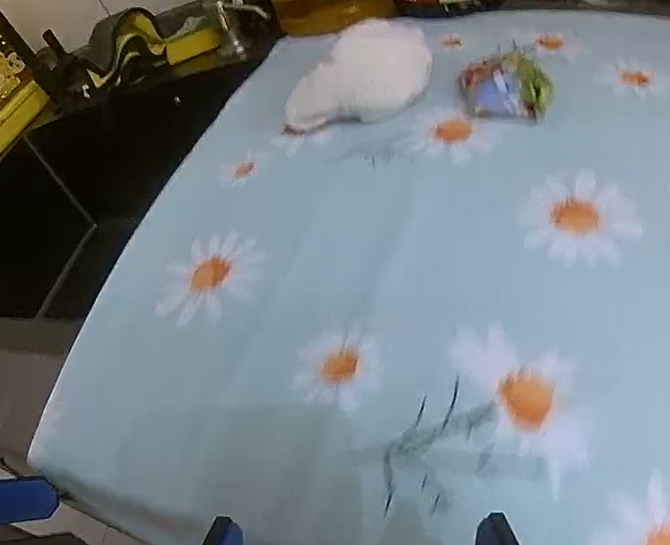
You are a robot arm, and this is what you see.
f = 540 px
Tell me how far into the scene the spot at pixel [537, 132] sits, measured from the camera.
28.3 cm.
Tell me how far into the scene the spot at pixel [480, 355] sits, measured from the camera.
20.1 cm.
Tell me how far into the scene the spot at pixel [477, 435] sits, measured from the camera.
17.9 cm.
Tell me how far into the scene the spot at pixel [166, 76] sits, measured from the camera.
53.9 cm.
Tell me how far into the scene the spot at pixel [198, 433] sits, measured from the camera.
21.8 cm.
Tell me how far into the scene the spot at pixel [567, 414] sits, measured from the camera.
17.3 cm.
